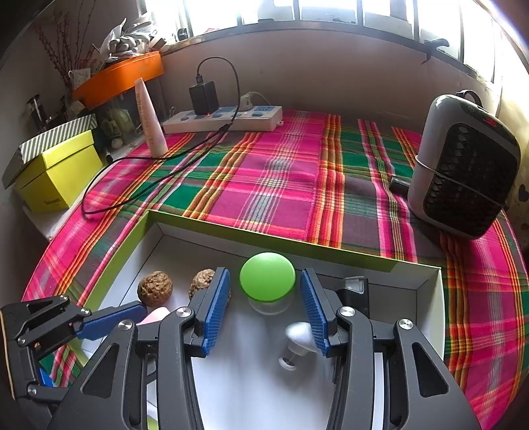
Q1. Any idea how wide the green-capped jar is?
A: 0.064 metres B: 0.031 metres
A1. B

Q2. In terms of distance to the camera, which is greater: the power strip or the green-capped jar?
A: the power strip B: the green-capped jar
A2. A

